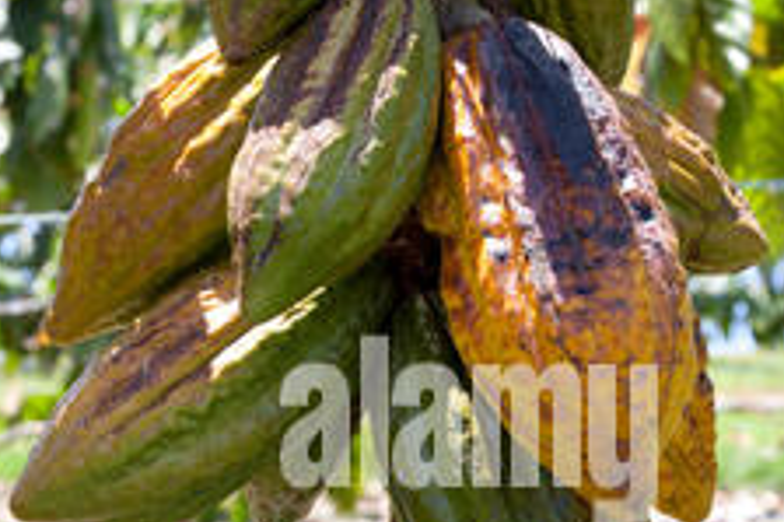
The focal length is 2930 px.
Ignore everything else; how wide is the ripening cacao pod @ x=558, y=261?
I'd put it at 8.5 centimeters.
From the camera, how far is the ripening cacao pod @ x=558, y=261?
Depth: 103.7 centimeters.
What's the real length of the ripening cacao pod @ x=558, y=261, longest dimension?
It's 18.4 centimeters long.
